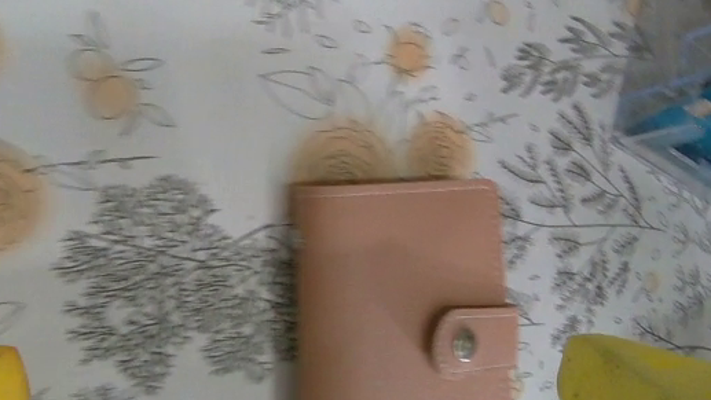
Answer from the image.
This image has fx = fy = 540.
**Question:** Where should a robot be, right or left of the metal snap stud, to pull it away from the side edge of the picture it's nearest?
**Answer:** left

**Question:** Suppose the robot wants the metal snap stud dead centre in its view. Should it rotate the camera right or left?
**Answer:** right

